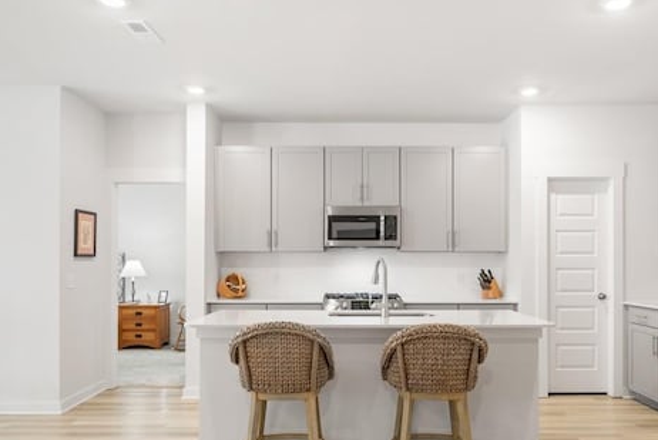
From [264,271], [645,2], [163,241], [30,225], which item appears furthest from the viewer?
[163,241]

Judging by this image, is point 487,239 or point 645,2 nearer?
point 645,2

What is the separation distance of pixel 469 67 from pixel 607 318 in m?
2.68

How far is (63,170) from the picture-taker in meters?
5.11

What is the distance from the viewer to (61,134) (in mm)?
5102

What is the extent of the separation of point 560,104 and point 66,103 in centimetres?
425

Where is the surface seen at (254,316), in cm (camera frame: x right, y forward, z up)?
(-47, 385, -62)

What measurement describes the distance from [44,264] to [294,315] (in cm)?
237

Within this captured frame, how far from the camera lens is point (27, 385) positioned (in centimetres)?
495

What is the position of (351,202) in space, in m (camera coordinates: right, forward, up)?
(0.22, 5.82, 0.16)

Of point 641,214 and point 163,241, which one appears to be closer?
point 641,214

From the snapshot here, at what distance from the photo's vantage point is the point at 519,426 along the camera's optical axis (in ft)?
11.4

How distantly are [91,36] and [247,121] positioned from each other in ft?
7.64

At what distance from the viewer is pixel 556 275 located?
5.41 meters

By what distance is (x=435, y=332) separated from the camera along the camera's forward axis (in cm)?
297

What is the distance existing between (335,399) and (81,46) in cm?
282

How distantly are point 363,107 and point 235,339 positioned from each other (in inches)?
122

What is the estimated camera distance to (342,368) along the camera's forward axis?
3517mm

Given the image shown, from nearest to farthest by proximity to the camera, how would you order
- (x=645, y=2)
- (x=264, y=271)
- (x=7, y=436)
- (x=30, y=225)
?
(x=645, y=2) < (x=7, y=436) < (x=30, y=225) < (x=264, y=271)

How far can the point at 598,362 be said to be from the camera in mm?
5352

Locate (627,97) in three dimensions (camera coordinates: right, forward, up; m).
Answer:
(2.58, 5.14, 1.06)

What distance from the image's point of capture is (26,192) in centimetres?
505

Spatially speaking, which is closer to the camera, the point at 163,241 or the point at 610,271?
the point at 610,271
